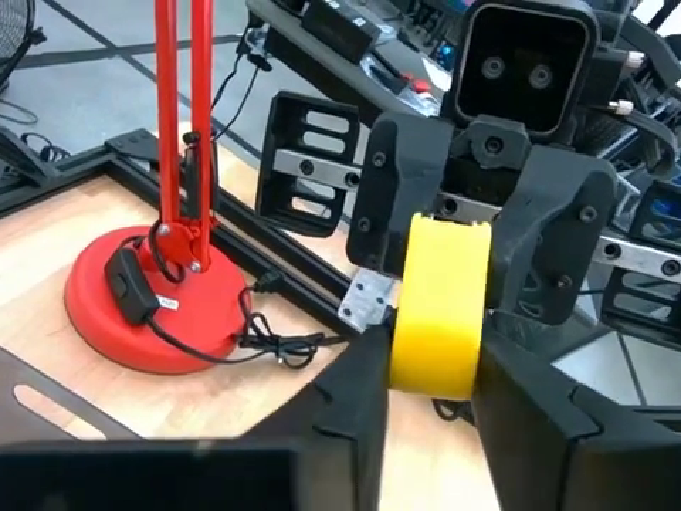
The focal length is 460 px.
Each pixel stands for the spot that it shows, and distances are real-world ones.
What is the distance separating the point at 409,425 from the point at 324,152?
35.2cm

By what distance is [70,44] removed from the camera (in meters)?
2.206

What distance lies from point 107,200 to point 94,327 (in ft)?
0.533

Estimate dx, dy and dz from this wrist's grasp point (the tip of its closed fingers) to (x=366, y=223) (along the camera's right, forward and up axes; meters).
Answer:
(-0.010, 0.069, 0.032)

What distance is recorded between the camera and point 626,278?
16.9 centimetres

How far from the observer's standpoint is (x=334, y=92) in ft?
2.398

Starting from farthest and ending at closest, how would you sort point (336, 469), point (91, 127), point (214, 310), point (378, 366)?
point (91, 127) > point (214, 310) > point (378, 366) > point (336, 469)

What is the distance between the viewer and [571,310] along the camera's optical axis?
0.156 meters

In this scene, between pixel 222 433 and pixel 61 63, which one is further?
pixel 61 63

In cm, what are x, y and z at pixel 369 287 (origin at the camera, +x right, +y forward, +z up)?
(3.5, 54.6, -3.8)

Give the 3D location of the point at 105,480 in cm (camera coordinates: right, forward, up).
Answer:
(-1.9, 3.8, -1.8)

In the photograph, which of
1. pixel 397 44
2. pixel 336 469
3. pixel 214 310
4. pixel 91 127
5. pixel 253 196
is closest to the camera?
pixel 336 469

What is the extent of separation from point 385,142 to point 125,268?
265mm

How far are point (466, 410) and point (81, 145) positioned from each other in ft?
5.799

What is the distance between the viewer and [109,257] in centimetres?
38.4

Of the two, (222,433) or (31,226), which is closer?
(222,433)

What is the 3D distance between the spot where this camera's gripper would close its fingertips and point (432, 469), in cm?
38.6

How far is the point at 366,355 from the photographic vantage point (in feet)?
0.285

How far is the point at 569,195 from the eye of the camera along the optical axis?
0.456ft

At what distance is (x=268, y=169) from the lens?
20.0 cm

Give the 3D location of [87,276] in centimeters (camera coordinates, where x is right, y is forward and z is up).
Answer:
(-19.1, 36.6, -1.6)

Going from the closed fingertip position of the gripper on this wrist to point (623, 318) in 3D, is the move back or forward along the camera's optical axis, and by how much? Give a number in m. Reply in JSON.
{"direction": "forward", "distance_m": 0.053}

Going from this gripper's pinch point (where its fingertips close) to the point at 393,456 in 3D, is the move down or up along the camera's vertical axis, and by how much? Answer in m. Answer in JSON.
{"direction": "down", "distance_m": 0.168}

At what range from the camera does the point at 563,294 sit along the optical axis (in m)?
0.156

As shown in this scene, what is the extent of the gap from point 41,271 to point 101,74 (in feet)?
6.987

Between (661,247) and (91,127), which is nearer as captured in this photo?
(661,247)

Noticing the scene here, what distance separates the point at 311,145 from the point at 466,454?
1.315 feet
